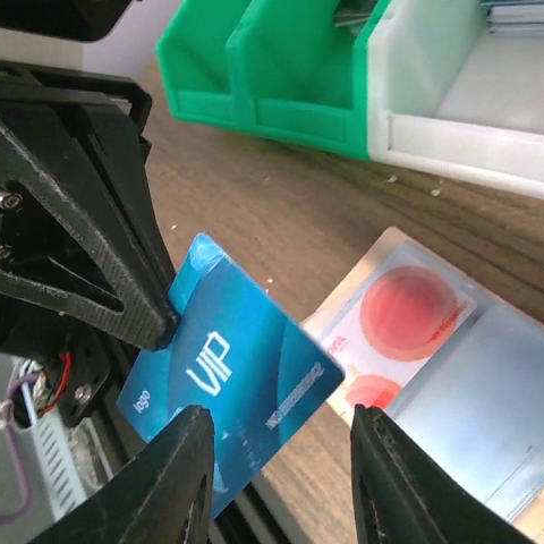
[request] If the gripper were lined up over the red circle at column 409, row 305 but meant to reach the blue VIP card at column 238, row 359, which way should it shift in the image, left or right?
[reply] left
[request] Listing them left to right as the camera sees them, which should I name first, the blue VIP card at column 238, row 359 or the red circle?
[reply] the blue VIP card
